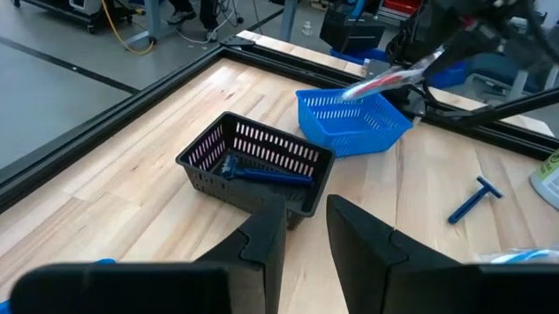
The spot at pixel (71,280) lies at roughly 1.4 in from the camera.
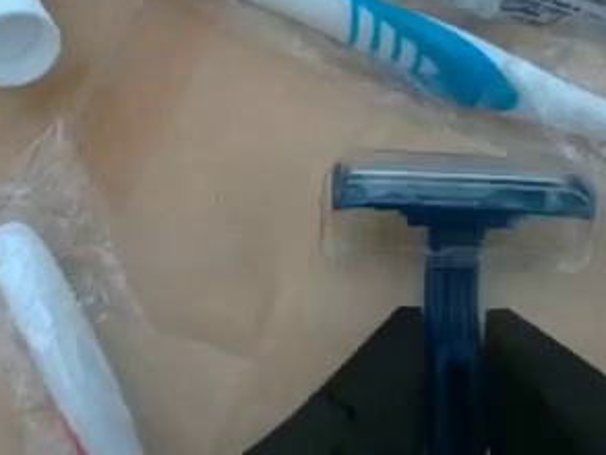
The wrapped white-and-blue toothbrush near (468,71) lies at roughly 4.4 in from the camera.
